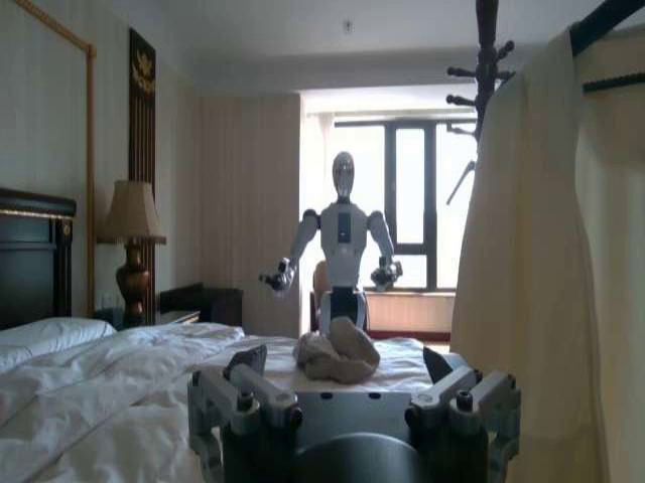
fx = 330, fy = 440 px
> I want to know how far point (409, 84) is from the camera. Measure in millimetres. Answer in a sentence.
The z-distance from the camera to point (409, 84) is 3450 mm.
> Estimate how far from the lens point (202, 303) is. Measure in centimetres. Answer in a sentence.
In this image, the depth of point (202, 303) is roughly 287.1 cm.
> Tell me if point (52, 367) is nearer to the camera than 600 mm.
No
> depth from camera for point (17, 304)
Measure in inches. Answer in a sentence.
The z-distance from the camera to point (17, 304) is 67.0 in.
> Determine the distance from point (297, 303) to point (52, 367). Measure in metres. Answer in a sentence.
The estimated distance from point (52, 367) to point (297, 303) is 2.605 m.
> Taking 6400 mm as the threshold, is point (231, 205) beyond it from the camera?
No
